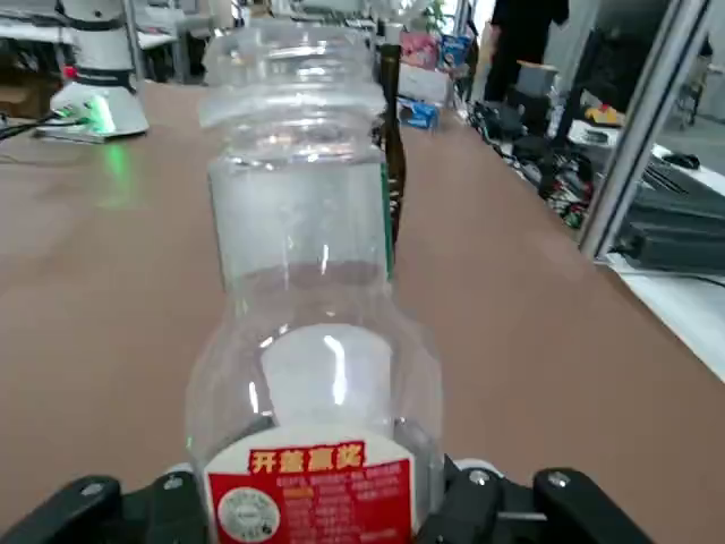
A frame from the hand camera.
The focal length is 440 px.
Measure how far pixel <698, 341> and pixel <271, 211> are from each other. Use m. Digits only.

0.680

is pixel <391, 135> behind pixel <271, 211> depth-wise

Yes

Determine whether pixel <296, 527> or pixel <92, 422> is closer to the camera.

pixel <296, 527>

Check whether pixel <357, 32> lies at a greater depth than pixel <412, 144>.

No

